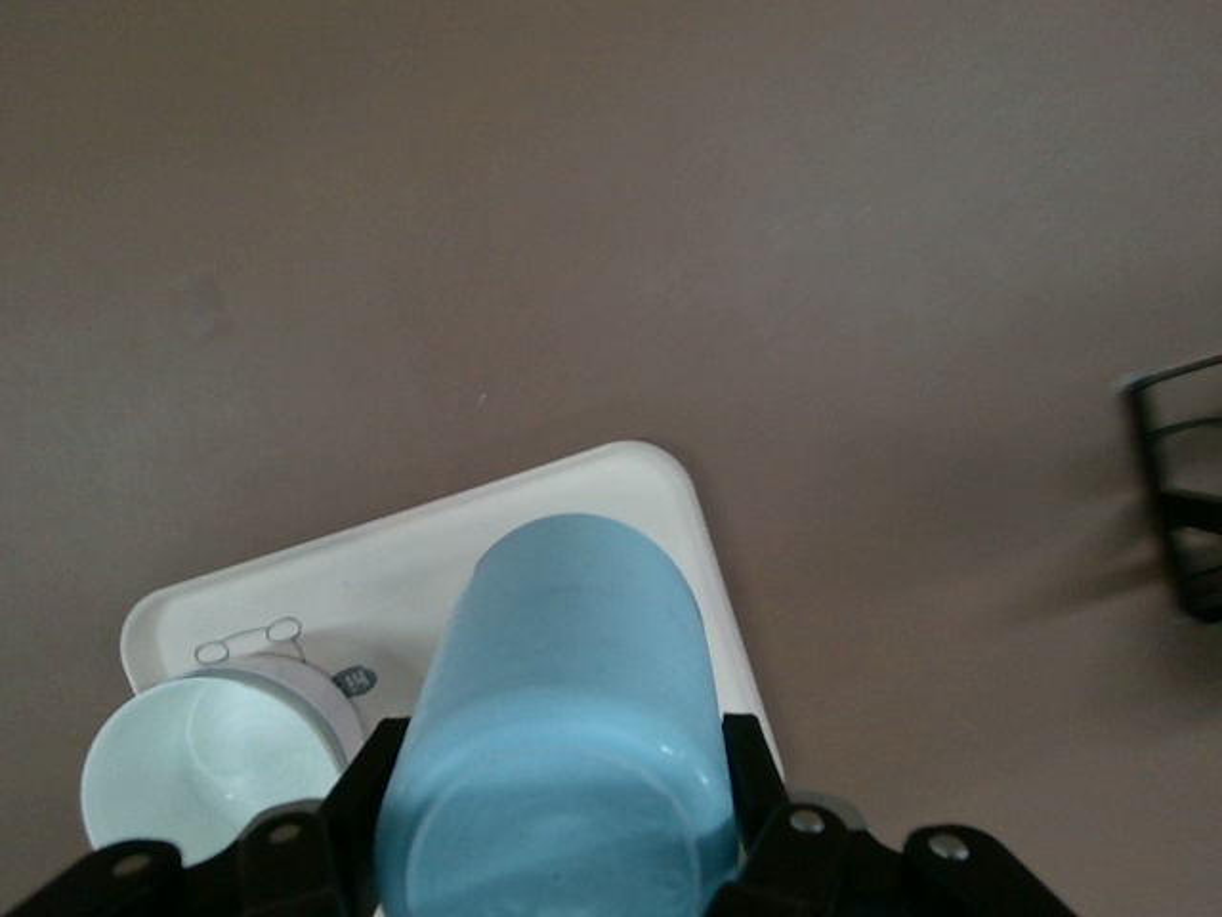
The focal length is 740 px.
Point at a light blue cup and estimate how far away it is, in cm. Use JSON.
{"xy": [558, 788], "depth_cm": 11.2}
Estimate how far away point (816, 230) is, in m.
0.361
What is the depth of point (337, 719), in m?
0.354
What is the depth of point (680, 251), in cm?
36.2
